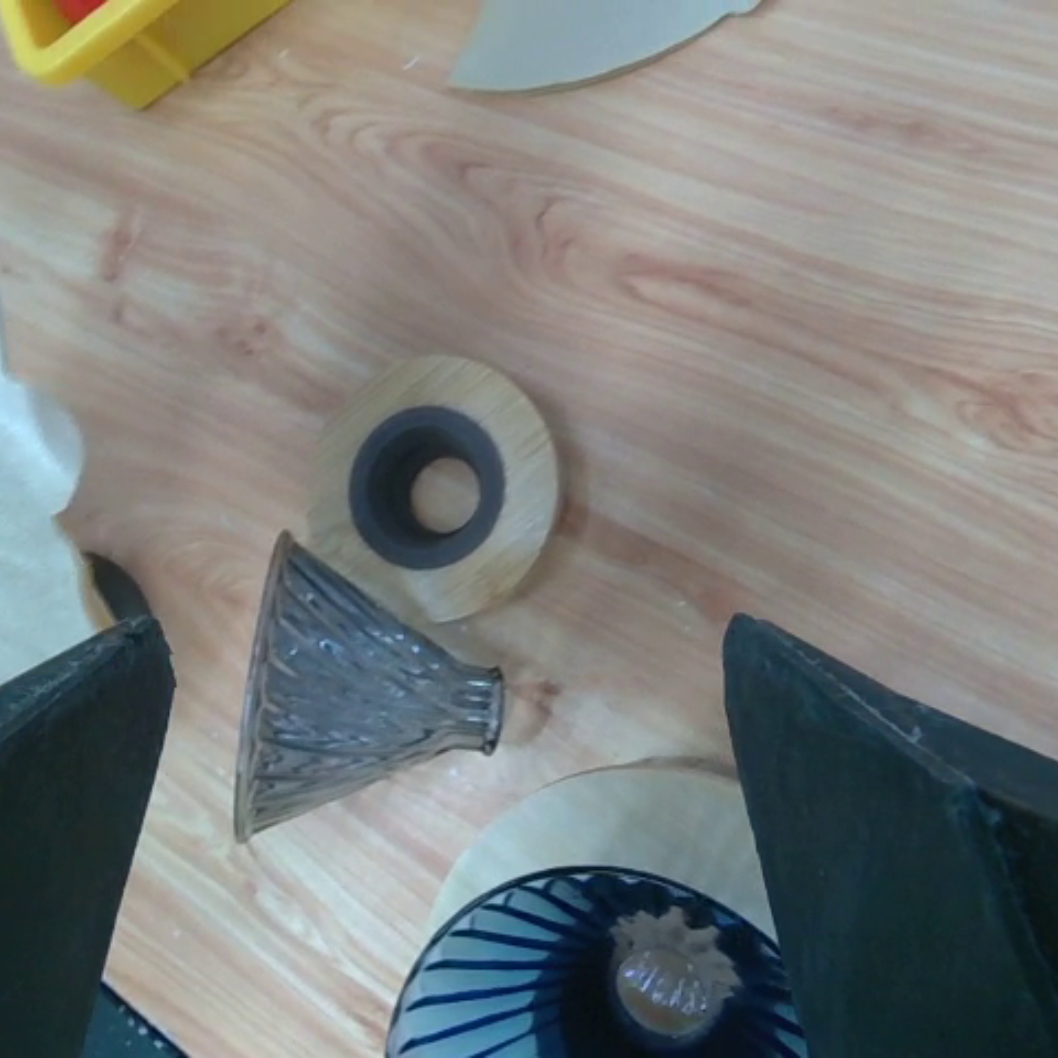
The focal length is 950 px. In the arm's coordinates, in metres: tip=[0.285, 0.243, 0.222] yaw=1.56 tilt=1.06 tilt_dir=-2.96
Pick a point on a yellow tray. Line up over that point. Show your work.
Yellow tray: at (142, 42)
Going straight down, the gripper lands at: (624, 656)
Gap right in the picture ~ -0.190 m
Gap up in the picture ~ 0.260 m
Picture right, in the arm's axes = (cos(yaw), sin(yaw)) = (cos(1.56), sin(1.56)) = (0.011, 1.000)
Picture up, in the arm's axes = (-sin(yaw), cos(yaw)) = (-1.000, 0.011)
Move = gap right * picture right + gap up * picture up = -0.190 * (0.011, 1.000) + 0.260 * (-1.000, 0.011) = (-0.262, -0.187) m
Target = tip + move = (0.285, 0.243) + (-0.262, -0.187) = (0.023, 0.056) m
Distance to move = sqrt((-0.262)**2 + (-0.187)**2) = 0.322 m
Lined up before the move (within 0.02 m)? 0.322 >= 0.02, so no
